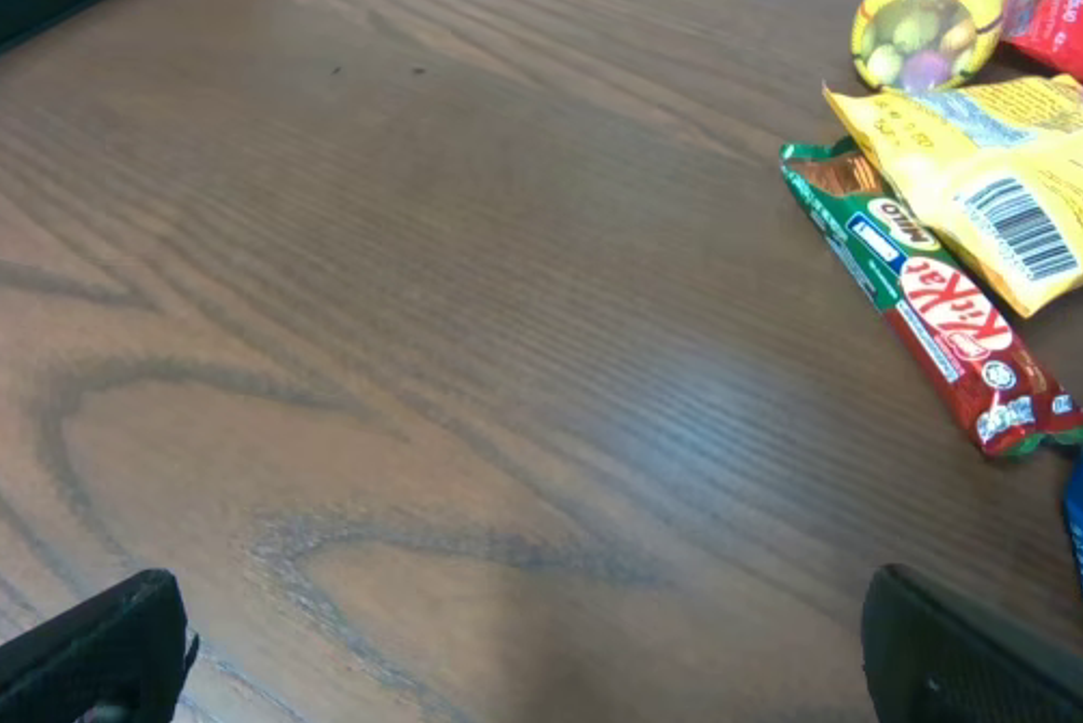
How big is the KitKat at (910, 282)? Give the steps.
True size ≈ 13.7 cm
Endpoints: (796, 143), (1041, 442)
Apparent size = √((1041 − 796)² + (442 − 143)²) = 387 px
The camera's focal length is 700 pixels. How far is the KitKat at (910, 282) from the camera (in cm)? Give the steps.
Distance = focal length × true size / apparent size = 700 × 13.7 / 387 = 24.8 cm
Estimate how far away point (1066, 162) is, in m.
0.231
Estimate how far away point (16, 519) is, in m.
0.203
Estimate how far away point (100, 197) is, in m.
0.274
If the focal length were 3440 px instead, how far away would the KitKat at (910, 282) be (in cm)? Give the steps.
Distance = focal length × true size / apparent size = 3440 × 13.7 / 387 = 121.8 cm
